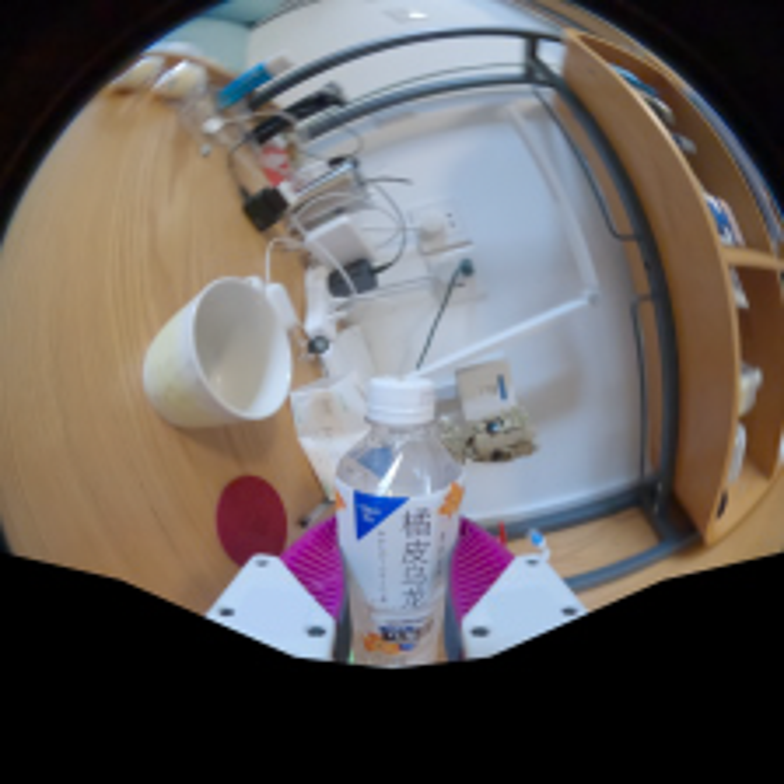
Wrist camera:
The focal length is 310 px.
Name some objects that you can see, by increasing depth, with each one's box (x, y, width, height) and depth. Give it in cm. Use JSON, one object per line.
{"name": "white mug", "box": [144, 276, 146, 151], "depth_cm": 21.7}
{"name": "dark red round coaster", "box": [217, 476, 70, 91], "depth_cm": 22.6}
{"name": "black power adapter", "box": [242, 189, 48, 42], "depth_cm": 29.2}
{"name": "white power adapter", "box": [304, 217, 70, 53], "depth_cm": 36.7}
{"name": "black power adapter", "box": [329, 259, 49, 39], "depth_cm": 38.8}
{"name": "white wall socket", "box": [410, 200, 62, 56], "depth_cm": 43.3}
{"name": "white wall socket", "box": [427, 245, 59, 59], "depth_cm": 45.4}

